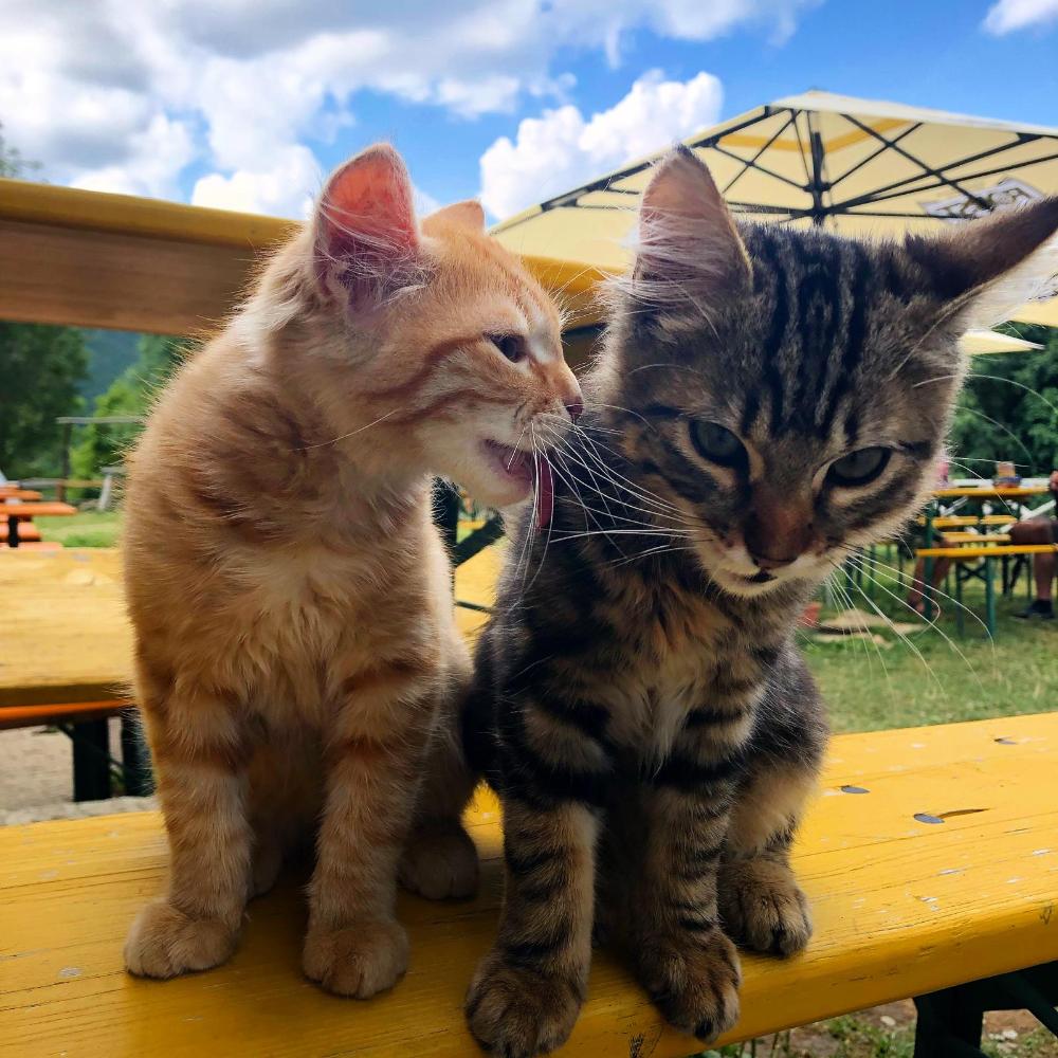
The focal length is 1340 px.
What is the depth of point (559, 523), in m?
0.432
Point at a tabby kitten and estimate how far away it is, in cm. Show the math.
Position in the image: (327, 571)
Edge pixels: (213, 965), (397, 159)
Size in pixels = sqrt((397 - 213)^2 + (965 - 159)^2) = 827 px
Physical size: about 26.0 cm
Distance from the camera = focal length * physical size / size in pixels = 1340 * 26.0 / 827 = 42.1 cm
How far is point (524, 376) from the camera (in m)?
0.424
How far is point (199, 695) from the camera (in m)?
0.415
